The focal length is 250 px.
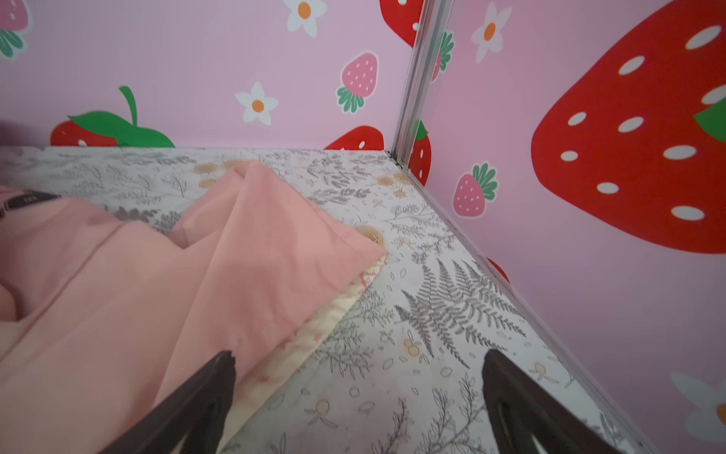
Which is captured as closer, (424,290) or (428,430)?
(428,430)

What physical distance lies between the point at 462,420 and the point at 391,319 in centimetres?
8.4

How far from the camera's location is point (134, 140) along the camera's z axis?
0.409m

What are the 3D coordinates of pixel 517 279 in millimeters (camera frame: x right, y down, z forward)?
(195, 66, 312)

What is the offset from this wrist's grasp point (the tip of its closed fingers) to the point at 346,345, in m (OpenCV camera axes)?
(-0.008, 0.044, 0.114)

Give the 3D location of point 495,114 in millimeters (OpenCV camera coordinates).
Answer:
(176, -129, 327)

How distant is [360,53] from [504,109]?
10.32 inches

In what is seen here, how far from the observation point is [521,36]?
0.288 m

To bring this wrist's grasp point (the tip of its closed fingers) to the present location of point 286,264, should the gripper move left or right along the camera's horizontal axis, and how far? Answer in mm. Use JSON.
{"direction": "left", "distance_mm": 61}

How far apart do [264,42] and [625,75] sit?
435 millimetres

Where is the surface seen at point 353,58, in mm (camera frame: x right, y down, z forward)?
(-9, -267, 444)

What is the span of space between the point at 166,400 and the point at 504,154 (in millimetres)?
364

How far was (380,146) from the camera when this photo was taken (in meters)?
0.559

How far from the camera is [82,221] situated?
19.3 centimetres

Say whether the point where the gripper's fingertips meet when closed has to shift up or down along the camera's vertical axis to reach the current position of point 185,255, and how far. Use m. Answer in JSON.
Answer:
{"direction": "up", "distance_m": 0.028}

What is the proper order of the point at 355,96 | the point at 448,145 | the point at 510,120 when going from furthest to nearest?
the point at 355,96
the point at 448,145
the point at 510,120

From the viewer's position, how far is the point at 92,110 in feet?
1.231

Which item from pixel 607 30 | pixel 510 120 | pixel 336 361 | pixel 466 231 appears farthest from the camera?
pixel 466 231

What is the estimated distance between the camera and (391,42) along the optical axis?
44.7 cm

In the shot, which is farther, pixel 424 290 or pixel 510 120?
pixel 510 120

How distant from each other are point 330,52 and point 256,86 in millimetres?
135

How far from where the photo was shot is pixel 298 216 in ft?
0.835

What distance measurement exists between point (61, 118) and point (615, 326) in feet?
2.332

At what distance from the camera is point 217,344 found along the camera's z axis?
0.158 m

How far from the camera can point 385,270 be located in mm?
278

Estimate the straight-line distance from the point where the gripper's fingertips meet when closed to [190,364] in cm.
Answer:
10.9
